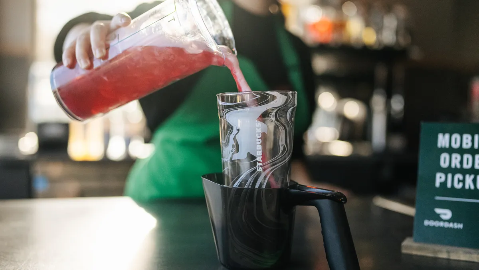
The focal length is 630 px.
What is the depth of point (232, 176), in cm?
72.2
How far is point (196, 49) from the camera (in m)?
0.779
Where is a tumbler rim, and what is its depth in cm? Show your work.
Pixel: (253, 92)
Endpoints: (216, 95), (295, 91)
Span in the image = √((295 - 216)² + (95 - 91)²) = 79 px
Physical span ≈ 9.0 cm
Distance from the camera = focal length · physical span / span in the image = 630 · 9.0 / 79 = 71.8 cm
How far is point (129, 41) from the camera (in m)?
0.806
